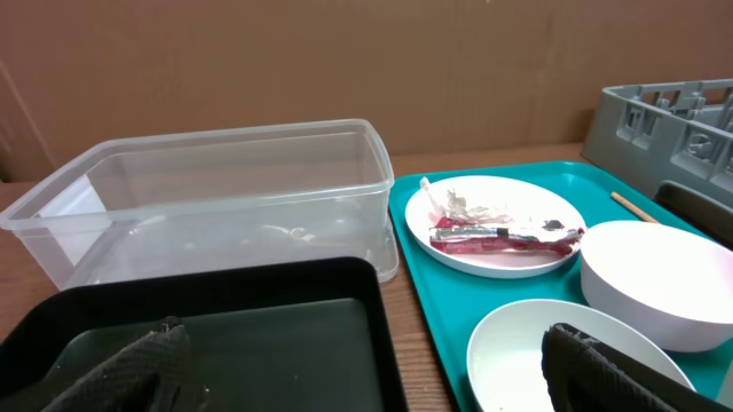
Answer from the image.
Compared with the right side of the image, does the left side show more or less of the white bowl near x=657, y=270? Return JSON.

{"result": "less"}

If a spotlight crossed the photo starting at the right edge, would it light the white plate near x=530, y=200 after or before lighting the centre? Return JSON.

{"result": "before"}

